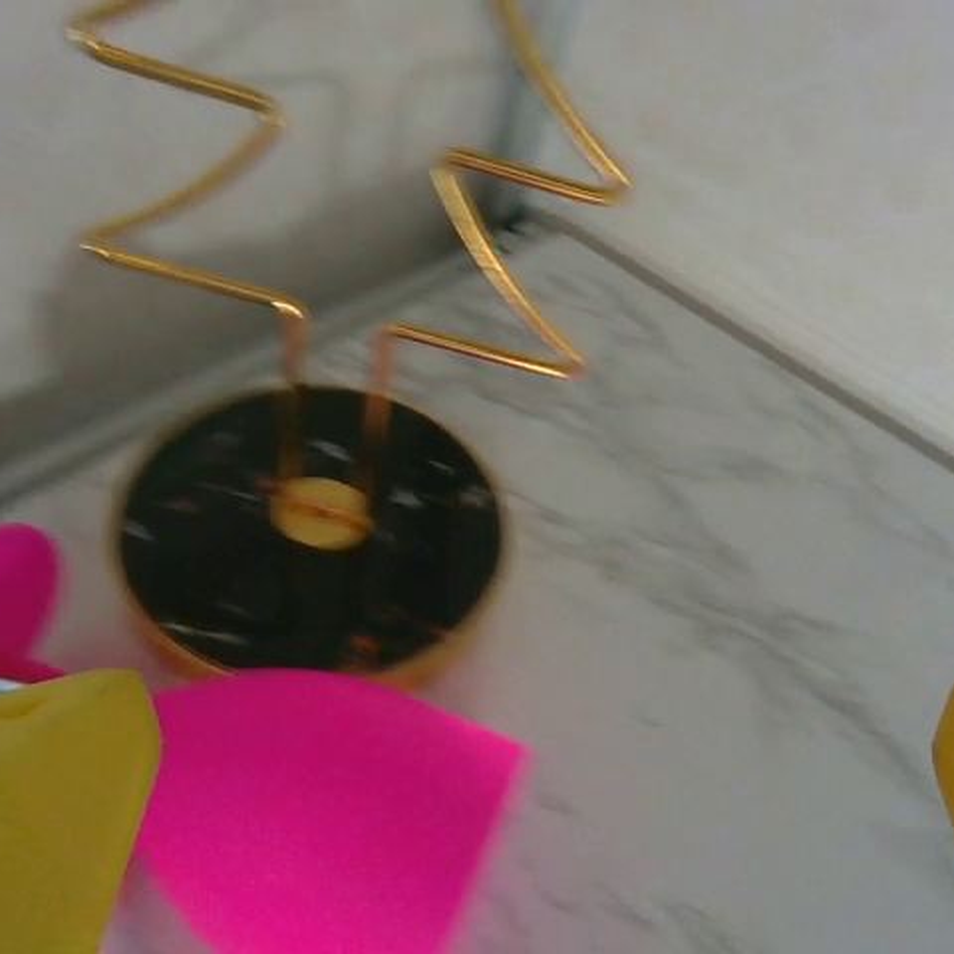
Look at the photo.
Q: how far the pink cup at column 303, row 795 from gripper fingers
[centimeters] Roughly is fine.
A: 13 centimeters
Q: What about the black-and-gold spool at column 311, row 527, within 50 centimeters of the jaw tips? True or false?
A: true
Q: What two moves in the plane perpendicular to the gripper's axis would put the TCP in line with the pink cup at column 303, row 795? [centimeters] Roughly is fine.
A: left by 6 centimeters, down by 9 centimeters
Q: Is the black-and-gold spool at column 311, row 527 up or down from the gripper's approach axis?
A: down
